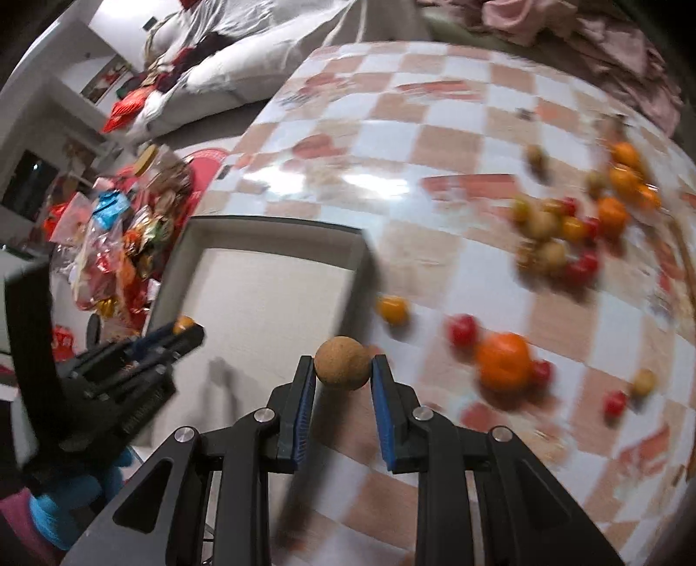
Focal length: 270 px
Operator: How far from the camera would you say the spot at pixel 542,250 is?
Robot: 15.4cm.
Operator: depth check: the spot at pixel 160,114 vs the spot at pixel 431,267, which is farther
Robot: The spot at pixel 160,114.
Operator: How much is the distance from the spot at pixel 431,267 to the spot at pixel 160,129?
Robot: 234.7cm.
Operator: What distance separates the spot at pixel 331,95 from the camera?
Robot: 29.3cm.
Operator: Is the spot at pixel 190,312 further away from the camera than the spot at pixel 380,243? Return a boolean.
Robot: True
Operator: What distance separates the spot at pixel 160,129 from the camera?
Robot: 143.7cm.
